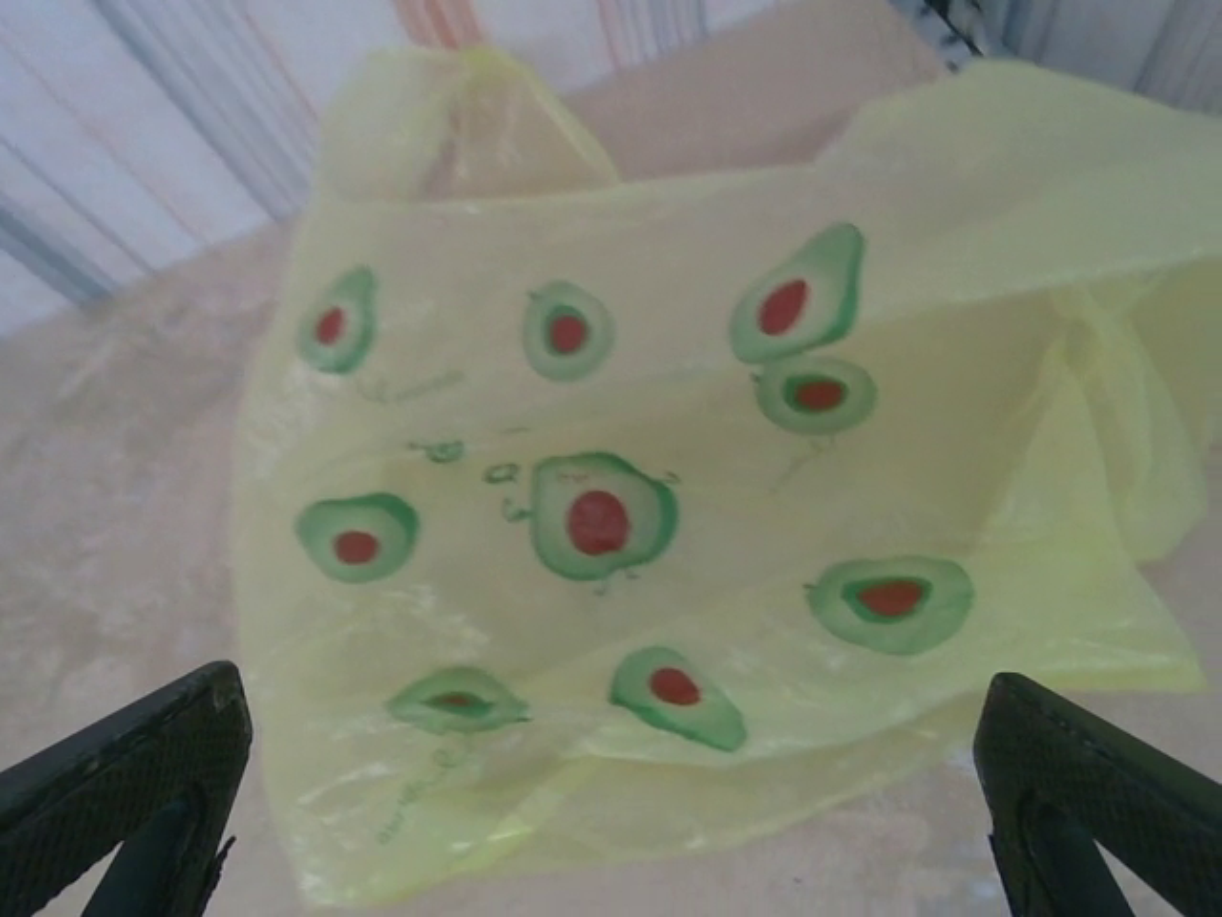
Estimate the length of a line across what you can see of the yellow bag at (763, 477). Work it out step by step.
Physical size: about 37.4 cm
Opposite edges: (237, 477), (1201, 477)
Apparent size = 1201 - 237 = 964 px
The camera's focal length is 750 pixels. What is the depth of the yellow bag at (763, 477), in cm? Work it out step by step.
Distance from the camera = focal length * physical size / apparent size = 750 * 37.4 / 964 = 29.1 cm
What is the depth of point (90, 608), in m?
0.365
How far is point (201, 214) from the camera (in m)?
0.443
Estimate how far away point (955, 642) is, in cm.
23.2
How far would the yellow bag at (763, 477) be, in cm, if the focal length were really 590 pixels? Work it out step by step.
Distance from the camera = focal length * physical size / apparent size = 590 * 37.4 / 964 = 22.9 cm
